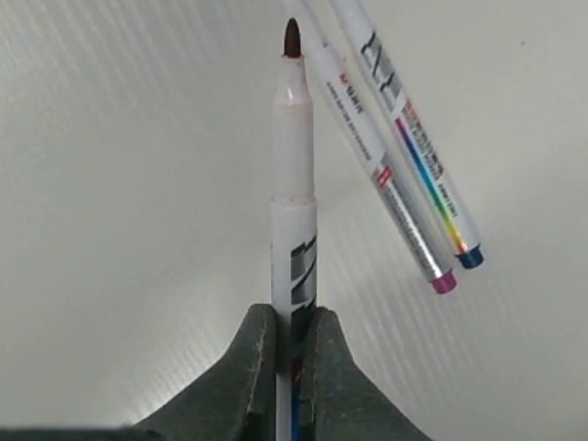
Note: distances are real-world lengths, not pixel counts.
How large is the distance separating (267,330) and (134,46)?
0.423ft

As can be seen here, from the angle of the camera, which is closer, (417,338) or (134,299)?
(134,299)

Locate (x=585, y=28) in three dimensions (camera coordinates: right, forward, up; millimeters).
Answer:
(115, 249, 76)

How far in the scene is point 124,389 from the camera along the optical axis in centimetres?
22.4

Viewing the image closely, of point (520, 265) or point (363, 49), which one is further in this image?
point (520, 265)

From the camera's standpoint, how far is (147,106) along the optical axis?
218 mm

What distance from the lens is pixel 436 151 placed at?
0.241 meters

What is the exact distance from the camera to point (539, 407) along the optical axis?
0.260m

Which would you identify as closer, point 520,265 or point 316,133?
point 316,133

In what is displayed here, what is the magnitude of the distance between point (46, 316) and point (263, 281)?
0.074 metres

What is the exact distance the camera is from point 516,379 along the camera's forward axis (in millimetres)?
257

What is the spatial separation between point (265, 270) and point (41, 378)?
8.4 centimetres

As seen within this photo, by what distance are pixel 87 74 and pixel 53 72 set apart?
10 mm

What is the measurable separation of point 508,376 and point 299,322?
15.7cm

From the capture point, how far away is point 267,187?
228 mm

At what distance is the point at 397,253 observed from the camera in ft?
0.790

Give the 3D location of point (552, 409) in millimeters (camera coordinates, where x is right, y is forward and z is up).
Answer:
(110, 262, -80)

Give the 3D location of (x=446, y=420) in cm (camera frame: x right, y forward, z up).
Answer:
(6.2, 25.2, -8.1)

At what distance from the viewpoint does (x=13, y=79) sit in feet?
0.685

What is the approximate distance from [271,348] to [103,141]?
128 mm

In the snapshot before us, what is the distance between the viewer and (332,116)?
0.758 ft
